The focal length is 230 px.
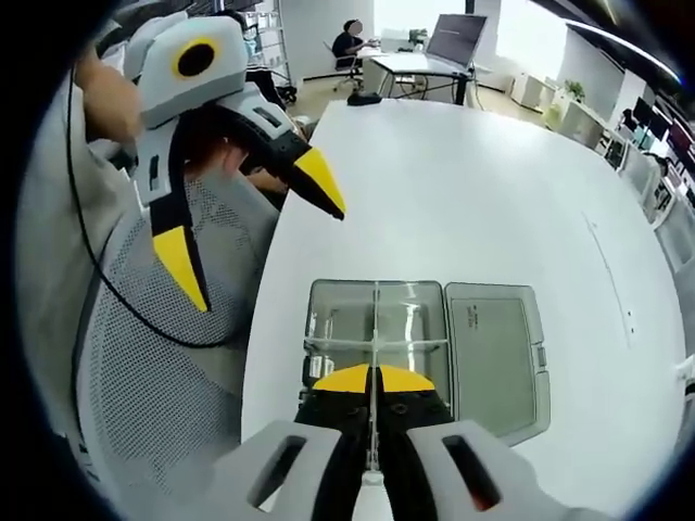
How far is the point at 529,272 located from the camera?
0.810ft

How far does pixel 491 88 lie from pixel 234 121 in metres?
5.347

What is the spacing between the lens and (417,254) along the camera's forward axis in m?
0.267

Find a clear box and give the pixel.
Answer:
(375, 326)

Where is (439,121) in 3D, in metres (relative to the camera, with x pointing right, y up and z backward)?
(0.195, 0.369, -0.479)

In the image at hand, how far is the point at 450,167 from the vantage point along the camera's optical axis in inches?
14.20

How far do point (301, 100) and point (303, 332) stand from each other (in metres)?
3.801

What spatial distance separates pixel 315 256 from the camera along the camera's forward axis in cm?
27.0

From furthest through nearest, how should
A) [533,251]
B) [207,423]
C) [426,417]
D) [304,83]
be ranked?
[304,83]
[533,251]
[207,423]
[426,417]

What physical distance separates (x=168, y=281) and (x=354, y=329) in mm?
212

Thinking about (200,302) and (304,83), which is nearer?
(200,302)

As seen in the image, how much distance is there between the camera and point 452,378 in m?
0.161

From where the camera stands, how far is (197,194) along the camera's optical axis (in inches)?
8.45

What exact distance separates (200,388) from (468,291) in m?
0.304

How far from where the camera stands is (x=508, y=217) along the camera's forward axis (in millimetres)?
298

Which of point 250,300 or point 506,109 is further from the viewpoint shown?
point 506,109

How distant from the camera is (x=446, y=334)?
0.181 meters

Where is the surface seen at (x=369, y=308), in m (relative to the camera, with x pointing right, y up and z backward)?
(0.007, -0.045, -0.233)
